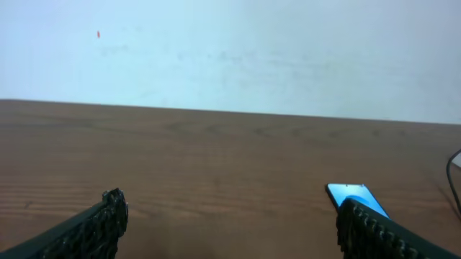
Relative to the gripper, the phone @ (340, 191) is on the right.
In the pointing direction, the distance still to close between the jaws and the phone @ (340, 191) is 240 mm.
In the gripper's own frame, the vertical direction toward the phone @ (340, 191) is down.
